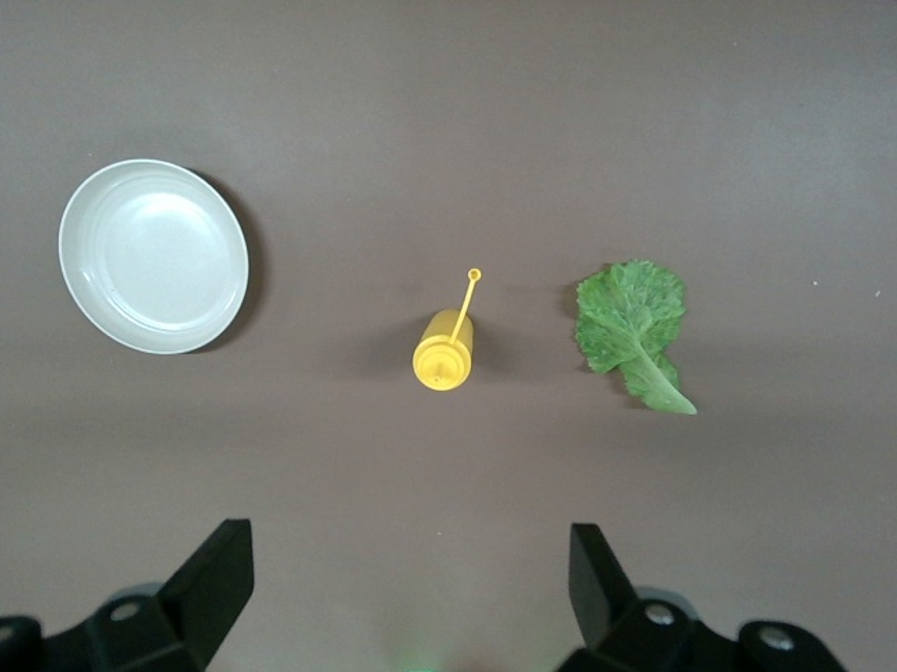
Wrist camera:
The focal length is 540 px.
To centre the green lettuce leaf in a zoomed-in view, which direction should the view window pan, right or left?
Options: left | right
right
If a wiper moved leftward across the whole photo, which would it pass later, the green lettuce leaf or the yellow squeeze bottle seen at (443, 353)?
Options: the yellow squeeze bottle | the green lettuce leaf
the yellow squeeze bottle
